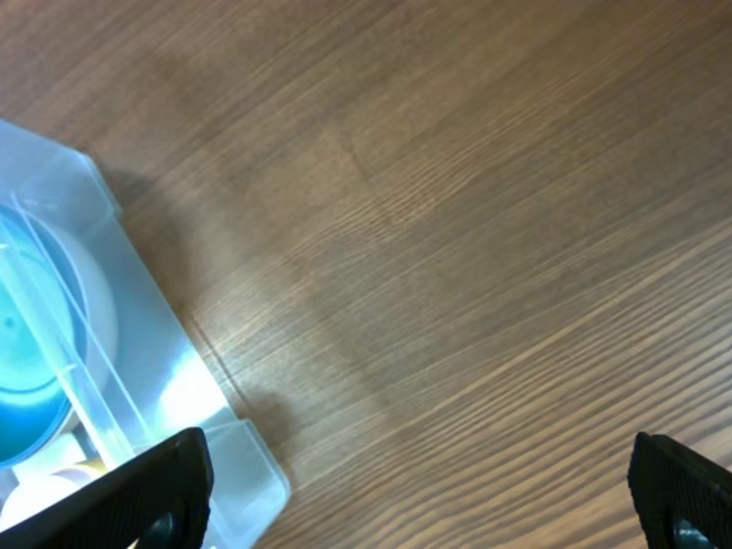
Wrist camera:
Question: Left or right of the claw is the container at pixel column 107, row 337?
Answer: Left for the container at pixel column 107, row 337.

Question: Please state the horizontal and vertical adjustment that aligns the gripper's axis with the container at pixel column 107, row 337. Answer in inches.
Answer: It's 8.0 inches to the left and 3.6 inches down.

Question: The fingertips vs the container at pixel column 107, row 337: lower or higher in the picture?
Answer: The fingertips are lower in the picture.

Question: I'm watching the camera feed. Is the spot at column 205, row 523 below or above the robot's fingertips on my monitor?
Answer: The spot at column 205, row 523 appears below the robot's fingertips in the photo.

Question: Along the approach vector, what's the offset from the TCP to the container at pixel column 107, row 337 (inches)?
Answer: 7.3 inches ahead.

